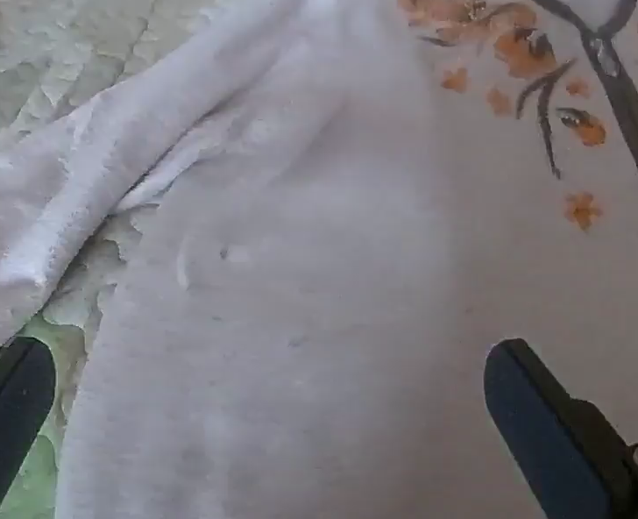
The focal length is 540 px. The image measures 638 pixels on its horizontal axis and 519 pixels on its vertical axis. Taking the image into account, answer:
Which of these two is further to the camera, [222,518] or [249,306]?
[249,306]

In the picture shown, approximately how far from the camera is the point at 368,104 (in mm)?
254

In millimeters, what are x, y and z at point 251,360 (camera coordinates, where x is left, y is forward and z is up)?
(22, 180, -35)

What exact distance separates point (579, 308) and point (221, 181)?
5.99 inches

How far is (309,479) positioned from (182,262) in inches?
3.75

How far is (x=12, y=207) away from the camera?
0.725ft

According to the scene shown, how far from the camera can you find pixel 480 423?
0.528 feet

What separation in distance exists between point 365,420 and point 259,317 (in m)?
0.053

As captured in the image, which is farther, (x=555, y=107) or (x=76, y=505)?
(x=555, y=107)

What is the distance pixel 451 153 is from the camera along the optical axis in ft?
0.751

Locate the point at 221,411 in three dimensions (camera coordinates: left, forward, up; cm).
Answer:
(3.1, 16.9, -5.0)

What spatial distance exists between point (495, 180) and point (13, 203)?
21.7 cm

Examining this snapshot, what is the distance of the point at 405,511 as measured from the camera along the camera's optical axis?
0.148 m

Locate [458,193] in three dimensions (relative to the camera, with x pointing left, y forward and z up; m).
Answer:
(-0.057, 0.215, 0.026)

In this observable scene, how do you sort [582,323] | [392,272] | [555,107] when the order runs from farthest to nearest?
[555,107]
[392,272]
[582,323]

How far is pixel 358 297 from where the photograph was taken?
19.2cm

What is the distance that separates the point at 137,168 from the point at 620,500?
8.39 inches

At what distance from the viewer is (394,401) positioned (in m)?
0.168

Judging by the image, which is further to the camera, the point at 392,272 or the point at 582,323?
the point at 392,272

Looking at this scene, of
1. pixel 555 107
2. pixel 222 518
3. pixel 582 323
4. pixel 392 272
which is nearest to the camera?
pixel 222 518

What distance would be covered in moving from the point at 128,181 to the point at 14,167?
7.5cm

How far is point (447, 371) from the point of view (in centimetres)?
17.2

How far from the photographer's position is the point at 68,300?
0.201 m
